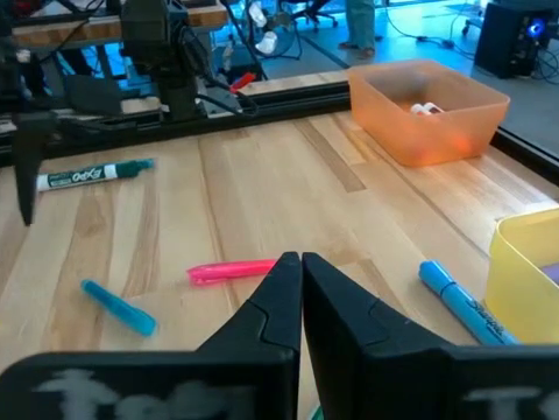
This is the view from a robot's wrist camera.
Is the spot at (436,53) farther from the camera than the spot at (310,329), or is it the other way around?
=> the spot at (436,53)
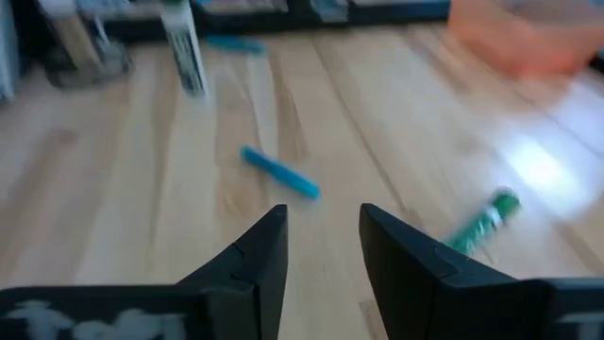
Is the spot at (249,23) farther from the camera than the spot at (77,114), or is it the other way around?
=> the spot at (249,23)
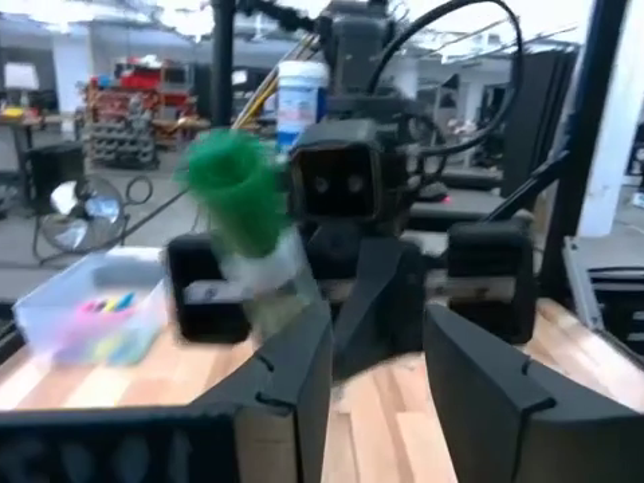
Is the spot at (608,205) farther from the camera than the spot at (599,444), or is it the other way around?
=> the spot at (608,205)
